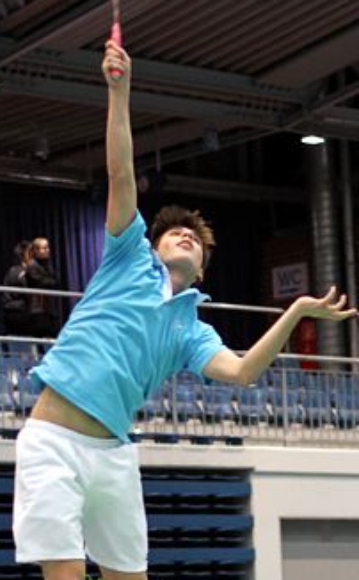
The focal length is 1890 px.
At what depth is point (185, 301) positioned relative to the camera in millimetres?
7145

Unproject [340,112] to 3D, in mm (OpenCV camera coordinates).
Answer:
(2344, -2574, 27823)

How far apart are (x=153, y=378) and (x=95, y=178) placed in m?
24.2

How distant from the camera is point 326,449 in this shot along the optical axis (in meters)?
22.1

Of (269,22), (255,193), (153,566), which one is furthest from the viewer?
(255,193)

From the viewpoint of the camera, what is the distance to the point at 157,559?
2050 cm

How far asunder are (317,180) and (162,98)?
5525 mm

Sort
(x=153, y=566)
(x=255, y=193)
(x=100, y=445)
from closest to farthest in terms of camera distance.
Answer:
1. (x=100, y=445)
2. (x=153, y=566)
3. (x=255, y=193)

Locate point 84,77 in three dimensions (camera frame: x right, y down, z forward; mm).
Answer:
(-1269, -2829, 25412)

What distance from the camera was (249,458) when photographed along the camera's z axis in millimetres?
21447

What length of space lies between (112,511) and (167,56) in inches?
756

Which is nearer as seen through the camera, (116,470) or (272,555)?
(116,470)

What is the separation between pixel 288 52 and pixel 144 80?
2070 millimetres

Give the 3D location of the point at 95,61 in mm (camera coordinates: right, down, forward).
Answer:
(-1115, -3008, 25142)

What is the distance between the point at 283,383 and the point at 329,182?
983 centimetres

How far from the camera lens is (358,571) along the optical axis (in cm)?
2266

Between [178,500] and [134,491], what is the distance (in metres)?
14.1

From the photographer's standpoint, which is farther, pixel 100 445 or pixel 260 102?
pixel 260 102

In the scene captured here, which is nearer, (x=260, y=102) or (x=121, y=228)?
(x=121, y=228)

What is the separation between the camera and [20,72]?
24.9 metres

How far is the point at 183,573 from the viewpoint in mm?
20839

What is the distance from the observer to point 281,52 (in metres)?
26.2

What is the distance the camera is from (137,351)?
22.8 ft
